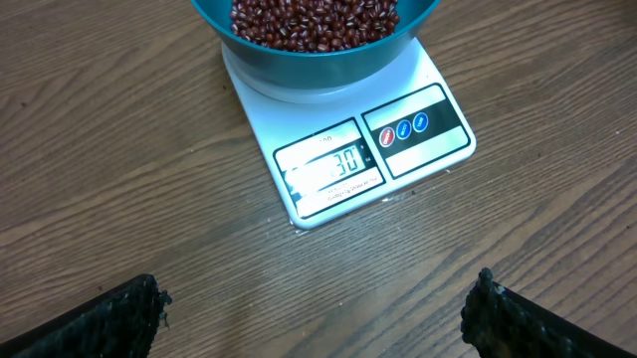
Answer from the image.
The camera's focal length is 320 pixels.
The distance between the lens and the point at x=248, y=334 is 22 cm.
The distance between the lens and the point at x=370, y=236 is 24 cm.
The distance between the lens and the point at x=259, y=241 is 24 cm.
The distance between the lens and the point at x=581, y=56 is 28 cm.
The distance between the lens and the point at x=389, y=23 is 24 cm.
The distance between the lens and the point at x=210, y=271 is 23 cm.
